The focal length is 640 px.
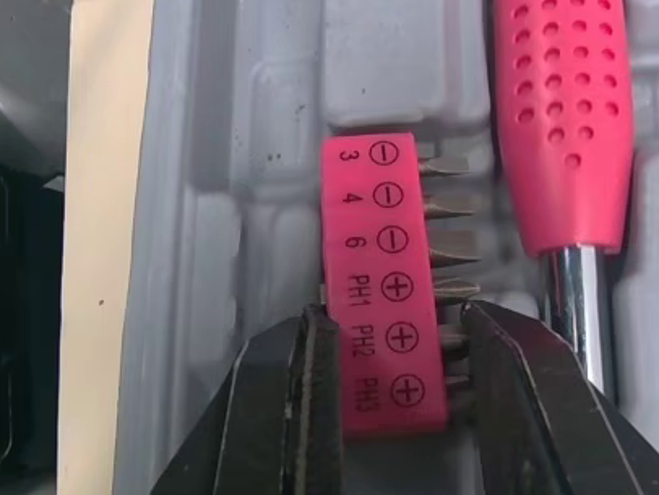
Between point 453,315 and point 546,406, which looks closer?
point 546,406

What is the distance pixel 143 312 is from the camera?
0.11 meters

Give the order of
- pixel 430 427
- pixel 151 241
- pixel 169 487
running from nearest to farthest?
1. pixel 169 487
2. pixel 430 427
3. pixel 151 241

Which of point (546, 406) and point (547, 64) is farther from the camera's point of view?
point (547, 64)

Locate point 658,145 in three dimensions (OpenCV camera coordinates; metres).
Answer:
(0.053, -0.017, 0.102)

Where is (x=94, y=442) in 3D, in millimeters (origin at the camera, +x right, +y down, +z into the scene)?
(-45, 37, 124)

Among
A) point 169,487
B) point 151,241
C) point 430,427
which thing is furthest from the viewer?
point 151,241

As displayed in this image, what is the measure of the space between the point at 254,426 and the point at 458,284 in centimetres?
4.9

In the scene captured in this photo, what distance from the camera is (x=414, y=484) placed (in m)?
0.10

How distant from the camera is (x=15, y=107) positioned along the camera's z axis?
0.962ft

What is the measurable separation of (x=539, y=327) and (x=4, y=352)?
243 millimetres

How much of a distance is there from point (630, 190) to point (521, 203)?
0.02 m

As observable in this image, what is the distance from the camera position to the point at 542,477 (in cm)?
6.3

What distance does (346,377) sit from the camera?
94mm

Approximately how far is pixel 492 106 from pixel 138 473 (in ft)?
0.28

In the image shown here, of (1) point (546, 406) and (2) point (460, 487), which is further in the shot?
(2) point (460, 487)

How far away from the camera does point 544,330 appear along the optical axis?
0.09 m

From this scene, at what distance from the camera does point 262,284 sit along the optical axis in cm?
11.3

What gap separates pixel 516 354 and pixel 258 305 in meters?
0.05

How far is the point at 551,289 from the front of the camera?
9.9 centimetres

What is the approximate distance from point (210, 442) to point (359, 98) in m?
0.07

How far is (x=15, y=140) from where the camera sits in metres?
0.30

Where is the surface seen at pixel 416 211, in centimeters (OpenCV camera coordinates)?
(1.4, -0.6, 10.1)
